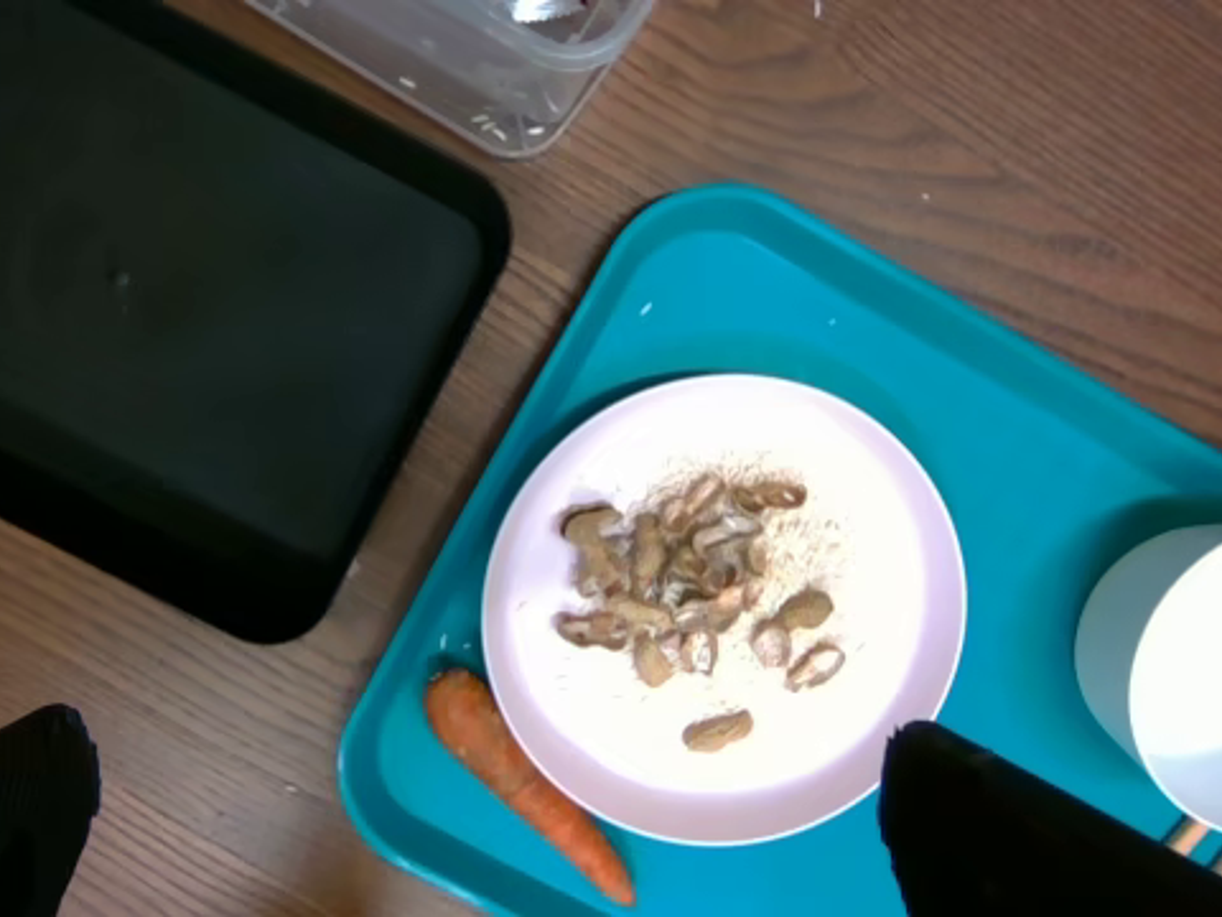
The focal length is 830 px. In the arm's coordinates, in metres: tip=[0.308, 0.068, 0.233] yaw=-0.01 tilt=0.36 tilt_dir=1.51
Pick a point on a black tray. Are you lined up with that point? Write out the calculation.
Black tray: at (72, 258)
Spot straight below the gripper: (476, 494)
Gap right in the picture: about -0.159 m
Gap up in the picture: about 0.089 m
Picture right, in the arm's axes = (cos(yaw), sin(yaw)) = (cos(-0.01), sin(-0.01)) = (1.000, -0.010)
Picture up, in the arm's axes = (-sin(yaw), cos(yaw)) = (0.010, 1.000)
Move = gap right * picture right + gap up * picture up = -0.159 * (1.000, -0.010) + 0.089 * (0.010, 1.000) = (-0.158, 0.091) m
New position = tip + move = (0.308, 0.068) + (-0.158, 0.091) = (0.150, 0.159) m
Distance to move = sqrt((-0.158)^2 + 0.091^2) = 0.182 m
Lined up (within 0.02 m)? 0.182 >= 0.02, so no
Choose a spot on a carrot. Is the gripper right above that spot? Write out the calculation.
Carrot: at (464, 714)
Spot straight below the gripper: (476, 494)
Gap right in the picture: about -0.004 m
Gap up in the picture: about -0.082 m
Picture right, in the arm's axes = (cos(yaw), sin(yaw)) = (cos(-0.01), sin(-0.01)) = (1.000, -0.010)
Picture up, in the arm's axes = (-sin(yaw), cos(yaw)) = (0.010, 1.000)
Move = gap right * picture right + gap up * picture up = -0.004 * (1.000, -0.010) + (-0.082) * (0.010, 1.000) = (-0.005, -0.082) m
New position = tip + move = (0.308, 0.068) + (-0.005, -0.082) = (0.303, -0.014) m
Distance to move = sqrt((-0.005)^2 + (-0.082)^2) = 0.082 m
Lined up (within 0.02 m)? 0.082 >= 0.02, so no
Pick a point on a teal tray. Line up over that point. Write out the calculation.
Teal tray: at (734, 291)
Spot straight below the gripper: (476, 494)
Gap right in the picture: about 0.099 m
Gap up in the picture: about 0.080 m
Picture right, in the arm's axes = (cos(yaw), sin(yaw)) = (cos(-0.01), sin(-0.01)) = (1.000, -0.010)
Picture up, in the arm's axes = (-sin(yaw), cos(yaw)) = (0.010, 1.000)
Move = gap right * picture right + gap up * picture up = 0.099 * (1.000, -0.010) + 0.080 * (0.010, 1.000) = (0.100, 0.079) m
New position = tip + move = (0.308, 0.068) + (0.100, 0.079) = (0.408, 0.147) m
Distance to move = sqrt(0.100^2 + 0.079^2) = 0.127 m
Already lined up (within 0.02 m)? 0.127 >= 0.02, so no
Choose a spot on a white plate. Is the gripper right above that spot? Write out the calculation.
White plate: at (747, 793)
Spot straight below the gripper: (476, 494)
Gap right in the picture: about 0.111 m
Gap up in the picture: about -0.123 m
Picture right, in the arm's axes = (cos(yaw), sin(yaw)) = (cos(-0.01), sin(-0.01)) = (1.000, -0.010)
Picture up, in the arm's axes = (-sin(yaw), cos(yaw)) = (0.010, 1.000)
Move = gap right * picture right + gap up * picture up = 0.111 * (1.000, -0.010) + (-0.123) * (0.010, 1.000) = (0.110, -0.124) m
New position = tip + move = (0.308, 0.068) + (0.110, -0.124) = (0.418, -0.056) m
Distance to move = sqrt(0.110^2 + (-0.124)^2) = 0.166 m
Lined up (within 0.02 m)? 0.166 >= 0.02, so no
